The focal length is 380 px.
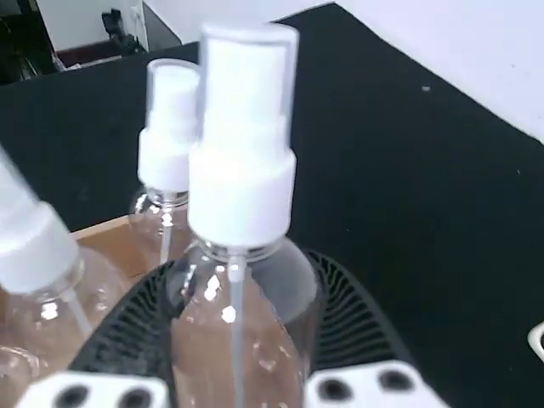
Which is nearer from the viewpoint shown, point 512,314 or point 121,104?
point 512,314

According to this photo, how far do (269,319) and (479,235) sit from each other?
22.4cm

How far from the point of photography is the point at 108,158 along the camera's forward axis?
11.52 inches

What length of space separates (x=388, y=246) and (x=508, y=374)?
0.314ft

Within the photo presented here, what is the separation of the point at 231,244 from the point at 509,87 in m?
0.375

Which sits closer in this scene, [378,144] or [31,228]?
[31,228]

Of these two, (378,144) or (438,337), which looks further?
(378,144)

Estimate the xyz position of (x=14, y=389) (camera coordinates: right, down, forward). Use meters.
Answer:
(-0.121, 0.091, 0.184)

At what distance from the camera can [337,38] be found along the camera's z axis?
424 millimetres

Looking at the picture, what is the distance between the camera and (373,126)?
34.2 centimetres

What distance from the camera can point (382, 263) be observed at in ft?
0.824

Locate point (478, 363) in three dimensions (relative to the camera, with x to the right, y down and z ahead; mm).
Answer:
(116, 90, 212)

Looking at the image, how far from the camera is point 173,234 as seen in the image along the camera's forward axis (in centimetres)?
15.5

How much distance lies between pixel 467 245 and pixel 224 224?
8.96 inches

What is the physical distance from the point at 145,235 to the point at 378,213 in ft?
0.580

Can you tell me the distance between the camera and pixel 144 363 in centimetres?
8.4

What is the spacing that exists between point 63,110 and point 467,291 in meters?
0.330

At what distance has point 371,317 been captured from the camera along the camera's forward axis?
9.4 centimetres

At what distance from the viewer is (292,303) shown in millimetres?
100

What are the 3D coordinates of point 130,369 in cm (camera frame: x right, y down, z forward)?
(-2.9, 3.6, 8.3)

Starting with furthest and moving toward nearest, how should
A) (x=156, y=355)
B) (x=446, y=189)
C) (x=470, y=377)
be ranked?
(x=446, y=189)
(x=470, y=377)
(x=156, y=355)

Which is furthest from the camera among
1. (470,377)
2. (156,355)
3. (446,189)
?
(446,189)

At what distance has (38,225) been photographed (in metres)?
0.108
